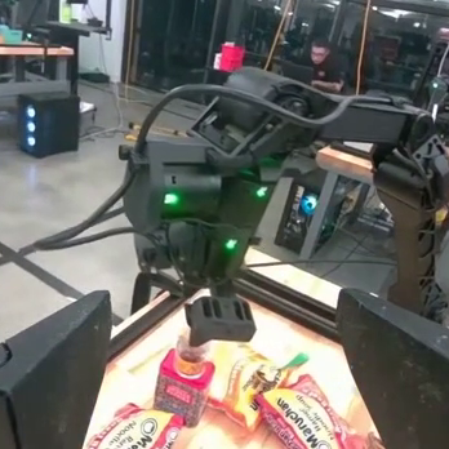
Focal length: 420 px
Operator: If the end effector travels 100 mm straight along where it's pointed, does it stop short of the jar at (187,382)?
A: No
B: Yes
Robot: B: Yes
Operator: Left or right of the claw is the jar at (187,382)?
A: left
B: right
Robot: A: left
Operator: vertical distance from gripper axis to the jar at (187,382) (tool frame)?
A: down: 292 mm
B: up: 292 mm
Robot: A: down: 292 mm
